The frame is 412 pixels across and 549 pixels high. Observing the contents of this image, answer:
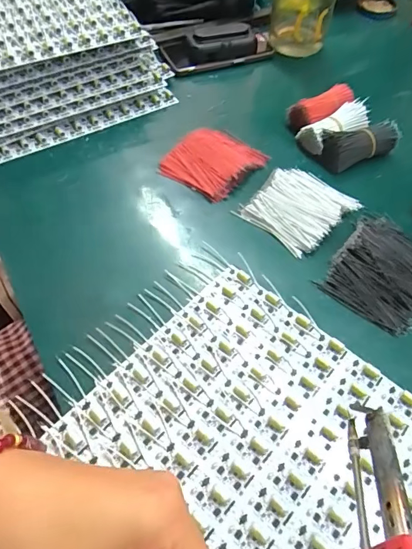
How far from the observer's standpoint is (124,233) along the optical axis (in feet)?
1.45

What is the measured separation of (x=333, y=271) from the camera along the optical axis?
0.41 meters

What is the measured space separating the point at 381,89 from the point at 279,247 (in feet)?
1.08

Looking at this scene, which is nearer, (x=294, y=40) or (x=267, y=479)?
(x=267, y=479)

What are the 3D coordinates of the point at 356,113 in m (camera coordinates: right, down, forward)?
(0.185, -0.198, 0.515)

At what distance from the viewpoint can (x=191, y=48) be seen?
60.7cm

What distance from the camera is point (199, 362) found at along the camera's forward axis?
1.167ft

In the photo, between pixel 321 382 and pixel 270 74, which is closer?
pixel 321 382

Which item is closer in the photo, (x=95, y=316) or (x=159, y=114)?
(x=95, y=316)

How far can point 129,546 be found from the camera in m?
0.17

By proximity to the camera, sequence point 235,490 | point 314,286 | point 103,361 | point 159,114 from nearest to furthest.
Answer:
1. point 235,490
2. point 103,361
3. point 314,286
4. point 159,114

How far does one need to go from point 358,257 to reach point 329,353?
0.357 ft

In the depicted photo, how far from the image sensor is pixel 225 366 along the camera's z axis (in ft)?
1.16

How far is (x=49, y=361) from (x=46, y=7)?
1.526ft

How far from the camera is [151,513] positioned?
179 millimetres

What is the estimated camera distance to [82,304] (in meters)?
0.38

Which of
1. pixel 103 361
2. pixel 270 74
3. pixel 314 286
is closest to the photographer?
pixel 103 361

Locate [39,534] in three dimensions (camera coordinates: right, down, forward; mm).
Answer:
(-68, 106, 171)

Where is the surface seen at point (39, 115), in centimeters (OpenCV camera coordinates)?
(-19.8, -18.9, 49.8)

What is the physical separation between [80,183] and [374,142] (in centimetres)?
35.0

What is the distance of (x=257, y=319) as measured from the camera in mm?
382

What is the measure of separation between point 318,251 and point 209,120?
25.9 centimetres

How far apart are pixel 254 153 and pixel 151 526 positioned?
0.41m
